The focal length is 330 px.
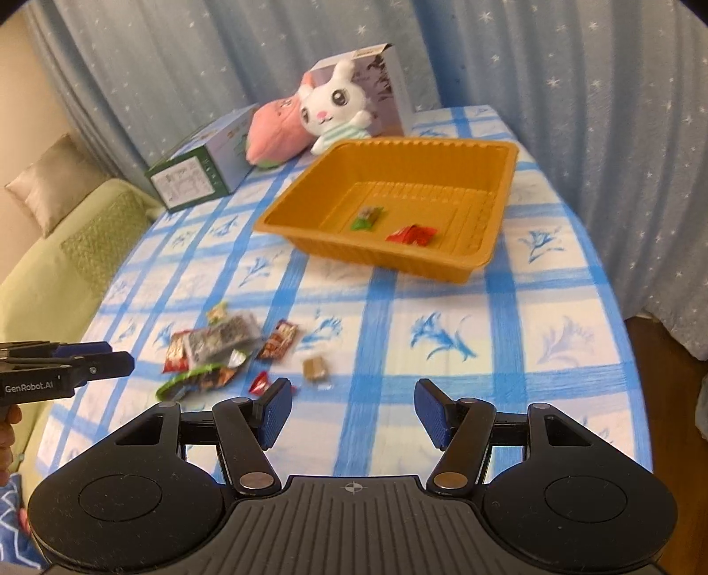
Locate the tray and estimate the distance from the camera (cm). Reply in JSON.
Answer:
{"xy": [480, 214], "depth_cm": 36.7}

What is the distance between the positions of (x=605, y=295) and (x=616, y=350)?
0.200ft

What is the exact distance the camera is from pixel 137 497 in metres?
0.044

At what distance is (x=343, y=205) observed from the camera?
0.459 m

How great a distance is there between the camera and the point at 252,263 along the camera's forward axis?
44.6cm

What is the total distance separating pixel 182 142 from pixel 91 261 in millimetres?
758

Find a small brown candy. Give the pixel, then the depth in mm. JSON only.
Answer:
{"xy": [315, 368], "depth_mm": 295}

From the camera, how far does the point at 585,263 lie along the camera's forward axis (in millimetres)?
280

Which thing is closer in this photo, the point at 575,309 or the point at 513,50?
the point at 575,309

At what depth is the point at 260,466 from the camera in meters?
0.062

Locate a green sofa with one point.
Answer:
(53, 266)

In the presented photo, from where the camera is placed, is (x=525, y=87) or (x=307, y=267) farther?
(x=525, y=87)

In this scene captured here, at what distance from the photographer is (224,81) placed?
752 mm

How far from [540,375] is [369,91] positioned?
50.6 centimetres

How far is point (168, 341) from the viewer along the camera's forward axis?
0.400 metres

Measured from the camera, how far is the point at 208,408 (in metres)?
0.312

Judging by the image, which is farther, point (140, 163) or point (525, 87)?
point (140, 163)

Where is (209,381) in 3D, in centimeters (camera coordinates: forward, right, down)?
(31.2, -14.6, 7.6)

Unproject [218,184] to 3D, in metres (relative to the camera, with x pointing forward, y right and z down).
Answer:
(0.610, -0.275, -0.250)

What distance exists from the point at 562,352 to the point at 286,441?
24.8cm
